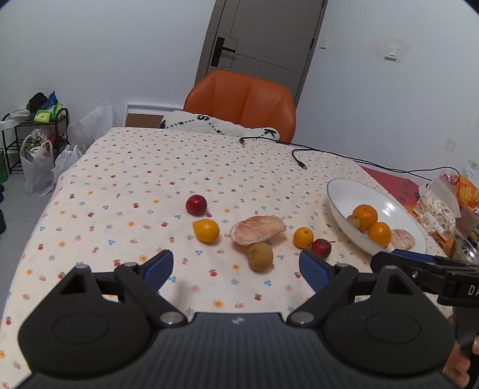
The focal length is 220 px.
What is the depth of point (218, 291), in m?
0.186
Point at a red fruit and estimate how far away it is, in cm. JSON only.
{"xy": [197, 204], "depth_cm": 25.9}
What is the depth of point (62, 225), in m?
0.188
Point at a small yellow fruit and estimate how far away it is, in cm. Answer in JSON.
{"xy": [205, 229], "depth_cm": 22.6}
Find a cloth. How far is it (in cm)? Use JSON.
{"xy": [182, 120], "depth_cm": 82.4}
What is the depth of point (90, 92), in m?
1.289
